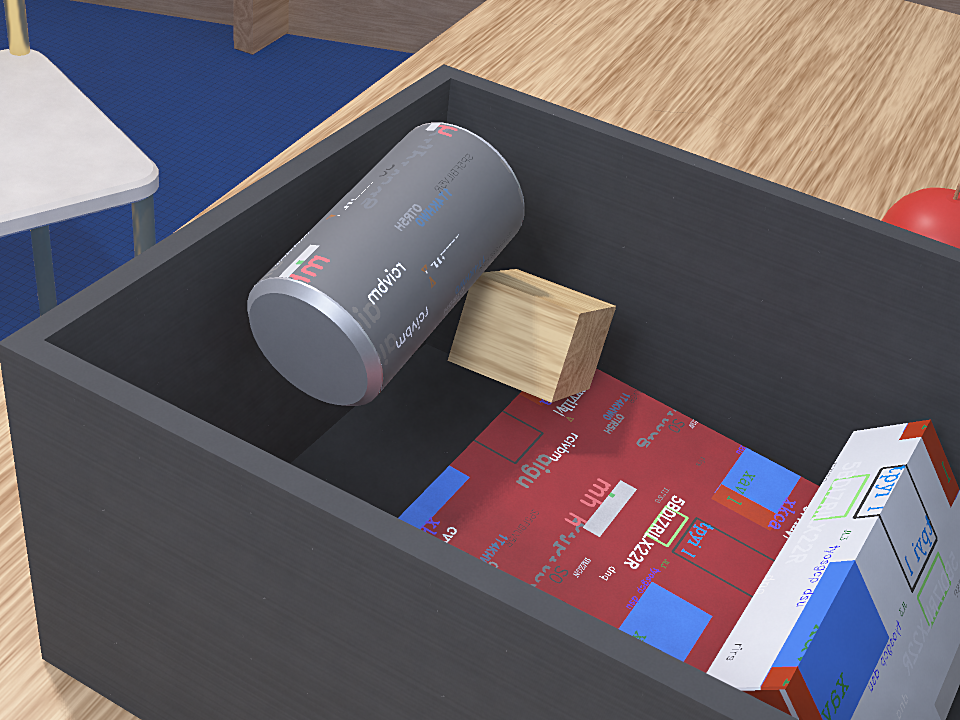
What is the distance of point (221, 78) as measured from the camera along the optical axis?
2.940m

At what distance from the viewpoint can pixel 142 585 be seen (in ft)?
1.706

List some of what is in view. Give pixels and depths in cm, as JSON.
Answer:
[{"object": "can", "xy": [386, 264], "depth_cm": 54.7}]

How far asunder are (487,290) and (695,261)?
0.375 feet

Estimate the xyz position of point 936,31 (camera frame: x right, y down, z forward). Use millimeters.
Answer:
(412, -297, 1248)

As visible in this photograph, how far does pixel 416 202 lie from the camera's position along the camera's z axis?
1.860 feet

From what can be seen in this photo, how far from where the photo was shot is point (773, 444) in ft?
2.297

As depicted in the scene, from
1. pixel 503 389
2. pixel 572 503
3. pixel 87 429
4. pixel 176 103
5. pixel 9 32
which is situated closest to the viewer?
pixel 87 429

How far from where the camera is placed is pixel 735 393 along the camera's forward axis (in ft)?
2.286

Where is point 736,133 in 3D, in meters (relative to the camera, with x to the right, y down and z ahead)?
(0.195, -0.172, 1.050)

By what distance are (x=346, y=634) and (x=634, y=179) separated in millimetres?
293

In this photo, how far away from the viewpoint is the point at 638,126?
1043 millimetres

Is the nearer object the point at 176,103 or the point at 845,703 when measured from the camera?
the point at 845,703

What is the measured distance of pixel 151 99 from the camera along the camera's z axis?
111.64 inches

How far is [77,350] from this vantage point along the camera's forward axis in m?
0.514

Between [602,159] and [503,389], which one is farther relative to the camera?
[503,389]

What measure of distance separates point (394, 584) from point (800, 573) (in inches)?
7.70

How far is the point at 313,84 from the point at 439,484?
247.7 centimetres
